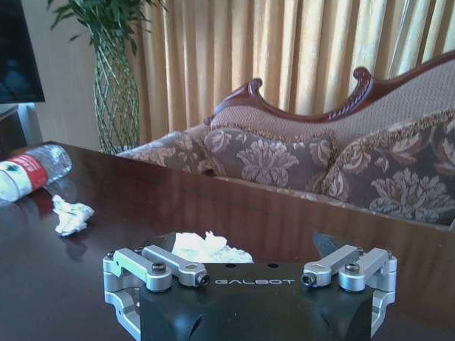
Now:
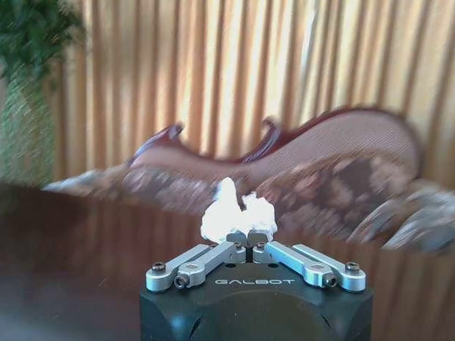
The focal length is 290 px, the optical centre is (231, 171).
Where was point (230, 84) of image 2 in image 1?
[312, 30]
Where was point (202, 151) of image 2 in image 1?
[281, 108]
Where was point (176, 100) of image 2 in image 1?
[252, 53]
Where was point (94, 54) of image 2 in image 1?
[169, 9]
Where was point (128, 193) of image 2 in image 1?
[209, 153]
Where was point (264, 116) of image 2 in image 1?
[353, 67]
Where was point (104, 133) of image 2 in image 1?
[182, 91]
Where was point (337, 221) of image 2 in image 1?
[444, 190]
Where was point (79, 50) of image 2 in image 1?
[155, 8]
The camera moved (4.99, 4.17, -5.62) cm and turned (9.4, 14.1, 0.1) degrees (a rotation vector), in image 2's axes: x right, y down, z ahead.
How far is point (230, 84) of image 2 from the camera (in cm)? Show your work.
Match in image 1: (312, 30)
Lens distortion: small
Without the rotation = (312, 30) rotated by (-9.4, -14.1, -0.1) degrees = (236, 89)
Parallax in x = 236 - 230 = 6 px, too small to triangulate
Estimated depth ≈ 215.9 cm
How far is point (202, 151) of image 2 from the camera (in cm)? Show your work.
Match in image 1: (281, 108)
Lens distortion: small
Without the rotation = (281, 108) rotated by (-9.4, -14.1, -0.1) degrees = (209, 157)
Parallax in x = 209 - 202 = 7 px, too small to triangulate
Estimated depth ≈ 230.0 cm
